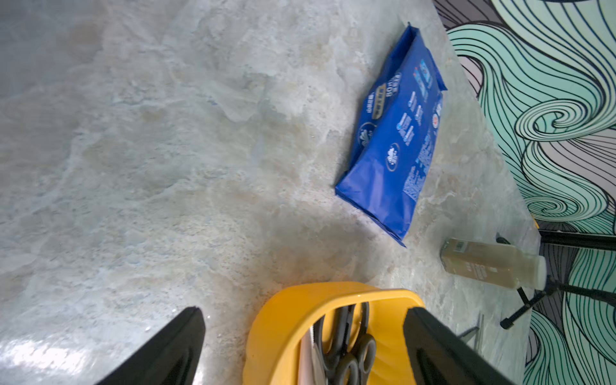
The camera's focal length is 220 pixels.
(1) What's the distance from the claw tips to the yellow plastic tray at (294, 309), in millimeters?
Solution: About 49mm.
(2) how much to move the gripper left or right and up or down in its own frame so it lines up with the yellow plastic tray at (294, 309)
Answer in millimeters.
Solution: Left 6mm, down 36mm.
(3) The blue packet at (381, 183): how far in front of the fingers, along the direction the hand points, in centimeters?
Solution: About 14.3cm.
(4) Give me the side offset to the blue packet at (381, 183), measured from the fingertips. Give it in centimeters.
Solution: Right 8.1cm.
